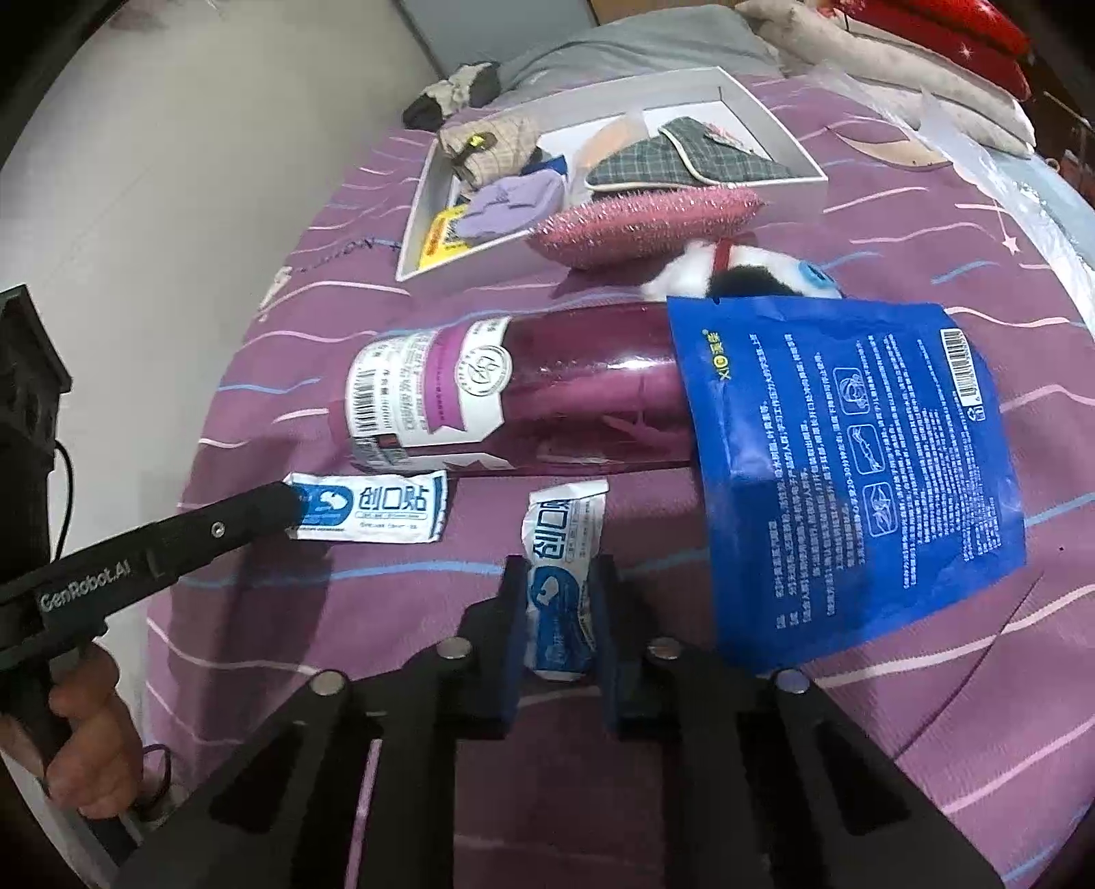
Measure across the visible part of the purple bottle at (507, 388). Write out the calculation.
True size ≈ 5.2 cm
Edges: (500, 316), (517, 473)
Size in pixels = √((517 - 500)² + (473 - 316)²) = 158 px
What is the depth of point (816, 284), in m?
0.103
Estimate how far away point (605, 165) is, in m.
0.183
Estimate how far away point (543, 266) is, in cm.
21.9
